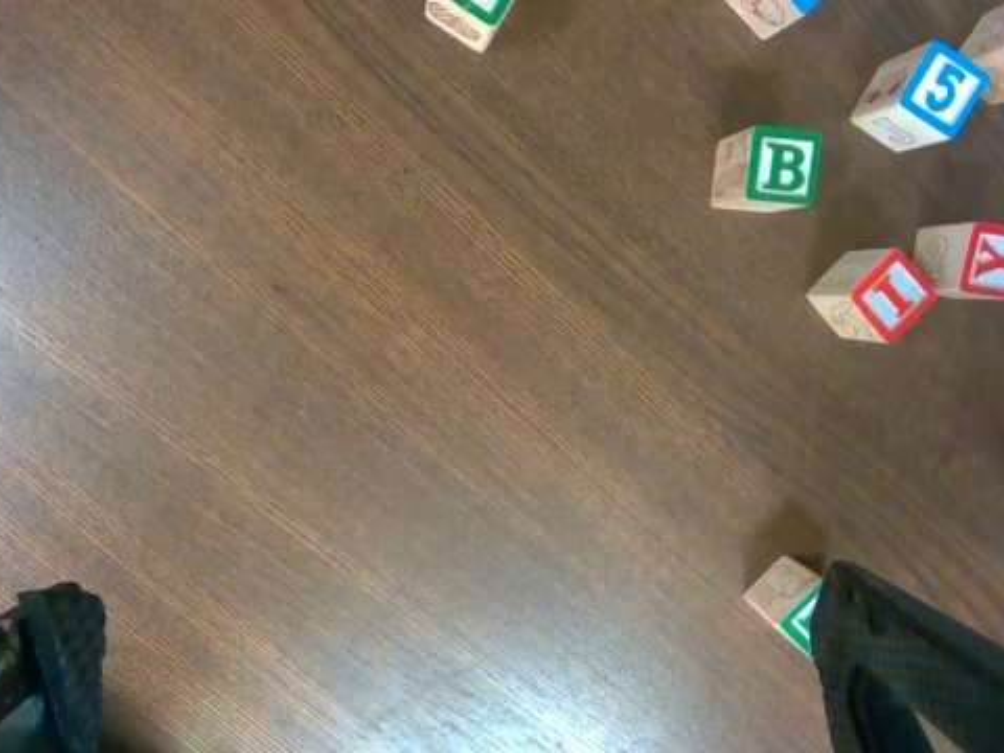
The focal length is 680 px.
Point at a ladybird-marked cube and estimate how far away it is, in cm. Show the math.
Position in the image: (927, 86)
Opposite edges: (878, 71), (963, 124)
Size in pixels = sqrt((963 - 878)^2 + (124 - 71)^2) = 100 px
Actual size ≈ 4.2 cm
Depth = focal length * actual size / size in pixels = 680 * 4.2 / 100 = 28.6 cm
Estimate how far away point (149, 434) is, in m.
0.303
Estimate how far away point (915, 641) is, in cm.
7.1
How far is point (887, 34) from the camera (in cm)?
30.5
